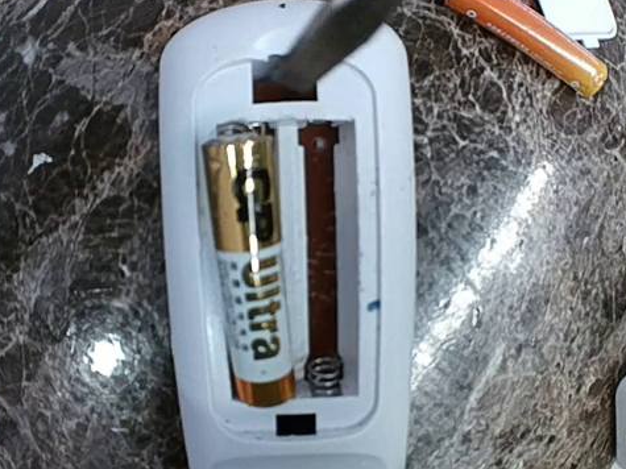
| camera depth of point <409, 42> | 9 cm |
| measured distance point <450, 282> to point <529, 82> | 5 cm |
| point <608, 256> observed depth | 10 cm |
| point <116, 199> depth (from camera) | 8 cm |
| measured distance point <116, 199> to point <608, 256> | 12 cm |
